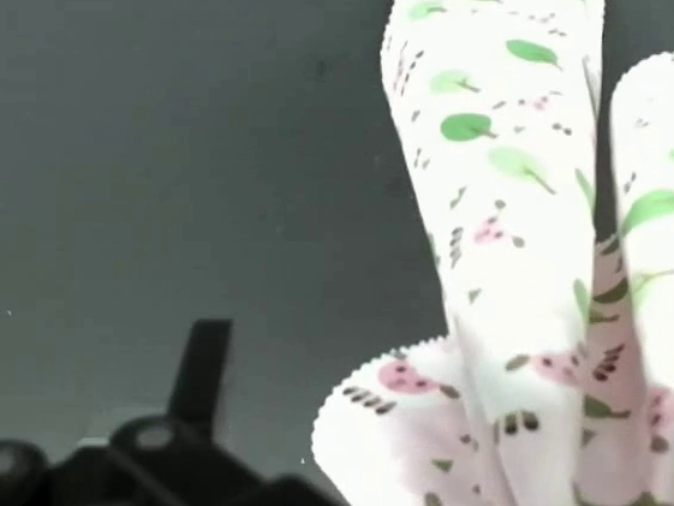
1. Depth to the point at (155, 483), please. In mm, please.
Roughly 105 mm.
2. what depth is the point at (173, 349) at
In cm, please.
The camera is 43.5 cm from the point at (173, 349).
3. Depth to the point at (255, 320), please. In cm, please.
Estimated at 42.1 cm.
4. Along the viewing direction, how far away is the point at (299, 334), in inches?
Its depth is about 16.6 in.
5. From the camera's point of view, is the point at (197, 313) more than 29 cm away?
Yes
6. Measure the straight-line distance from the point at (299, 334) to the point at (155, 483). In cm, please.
Around 31.6 cm.
